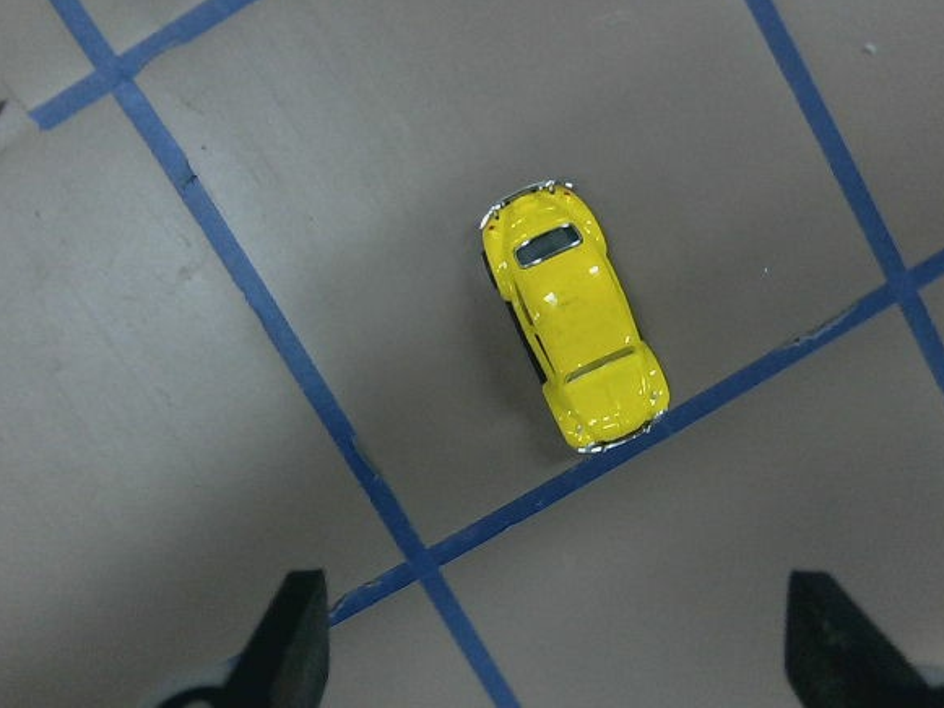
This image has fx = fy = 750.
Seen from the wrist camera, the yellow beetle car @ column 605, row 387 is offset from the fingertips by 31 millimetres to the right.
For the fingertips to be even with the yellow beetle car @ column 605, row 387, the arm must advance 138 millimetres.
